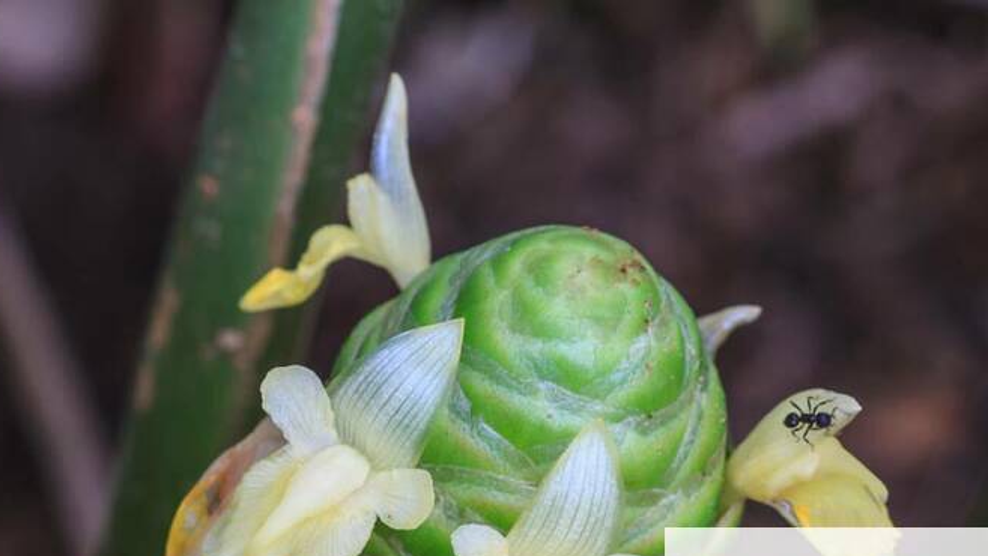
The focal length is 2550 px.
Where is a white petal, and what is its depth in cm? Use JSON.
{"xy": [391, 196], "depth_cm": 35.1}
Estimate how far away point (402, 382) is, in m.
0.306
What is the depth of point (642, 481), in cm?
31.2
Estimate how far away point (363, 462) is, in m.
0.308
